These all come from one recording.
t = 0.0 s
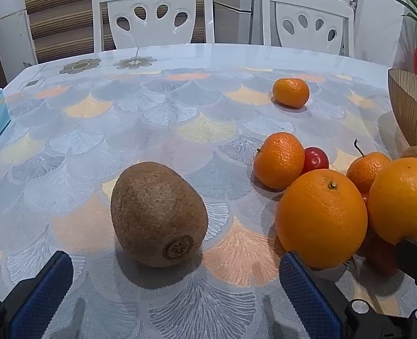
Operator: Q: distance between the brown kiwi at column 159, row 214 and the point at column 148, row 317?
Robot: They're about 5.8 centimeters apart.
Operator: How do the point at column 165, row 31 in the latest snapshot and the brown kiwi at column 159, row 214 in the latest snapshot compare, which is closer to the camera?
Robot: The brown kiwi at column 159, row 214 in the latest snapshot, I think.
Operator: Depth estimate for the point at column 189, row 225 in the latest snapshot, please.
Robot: 12.0 centimeters or so.
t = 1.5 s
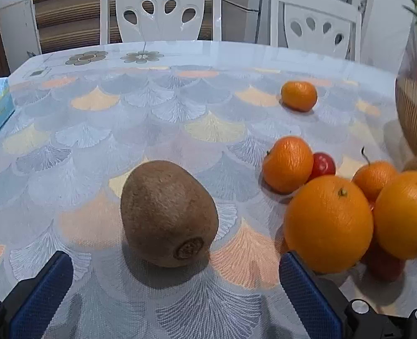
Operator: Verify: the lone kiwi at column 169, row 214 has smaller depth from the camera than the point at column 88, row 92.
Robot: Yes
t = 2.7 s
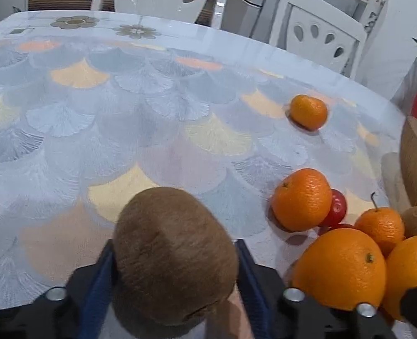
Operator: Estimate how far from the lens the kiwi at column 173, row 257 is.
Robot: Approximately 8.0 centimeters.
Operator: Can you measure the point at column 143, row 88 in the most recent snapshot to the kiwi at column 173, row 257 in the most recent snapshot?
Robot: roughly 18.3 centimeters
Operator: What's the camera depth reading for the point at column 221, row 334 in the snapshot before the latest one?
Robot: 11.3 centimeters, roughly.
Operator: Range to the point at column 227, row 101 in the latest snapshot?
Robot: About 24.9 centimeters.
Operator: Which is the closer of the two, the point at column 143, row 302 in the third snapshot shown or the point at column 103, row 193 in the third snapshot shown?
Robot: The point at column 143, row 302 in the third snapshot shown is nearer.
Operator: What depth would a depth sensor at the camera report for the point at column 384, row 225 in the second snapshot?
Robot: The camera is 11.8 centimeters from the point at column 384, row 225 in the second snapshot.
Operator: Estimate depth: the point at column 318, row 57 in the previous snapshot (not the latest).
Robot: Approximately 55.7 centimeters.
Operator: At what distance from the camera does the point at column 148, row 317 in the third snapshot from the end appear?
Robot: I'd estimate 11.5 centimeters.
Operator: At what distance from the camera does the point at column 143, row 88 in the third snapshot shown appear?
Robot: 22.3 centimeters from the camera.
